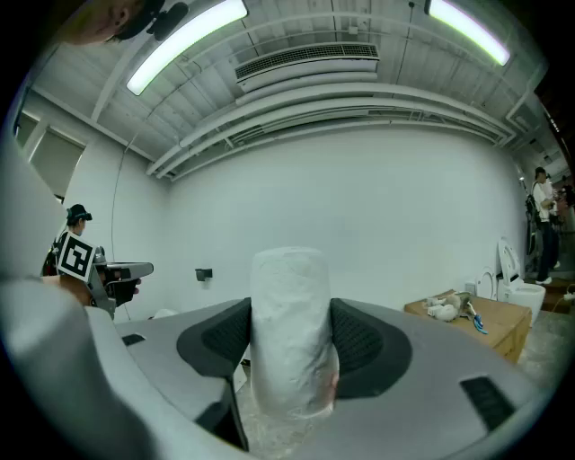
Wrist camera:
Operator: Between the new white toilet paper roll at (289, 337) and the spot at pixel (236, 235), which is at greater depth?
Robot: spot at pixel (236, 235)
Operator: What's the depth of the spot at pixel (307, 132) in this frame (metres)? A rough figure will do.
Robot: 1.4
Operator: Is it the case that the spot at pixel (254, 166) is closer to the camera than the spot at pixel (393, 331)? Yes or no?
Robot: no
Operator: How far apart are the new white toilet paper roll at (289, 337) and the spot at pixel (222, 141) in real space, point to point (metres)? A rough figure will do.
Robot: 2.4
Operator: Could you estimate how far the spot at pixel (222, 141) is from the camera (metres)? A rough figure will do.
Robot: 1.7
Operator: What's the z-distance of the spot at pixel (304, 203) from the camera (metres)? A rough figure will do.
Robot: 1.3
